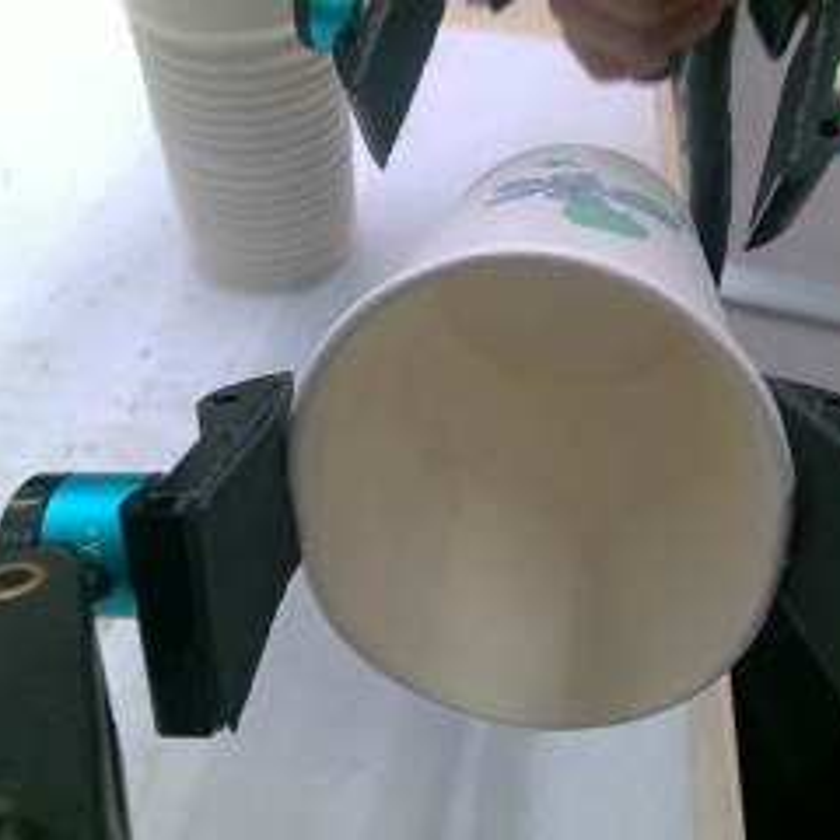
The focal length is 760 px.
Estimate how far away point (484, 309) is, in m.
0.16
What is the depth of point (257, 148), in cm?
26.1
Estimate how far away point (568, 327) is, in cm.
16.1
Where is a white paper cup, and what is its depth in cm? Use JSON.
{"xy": [544, 481], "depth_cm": 14.1}
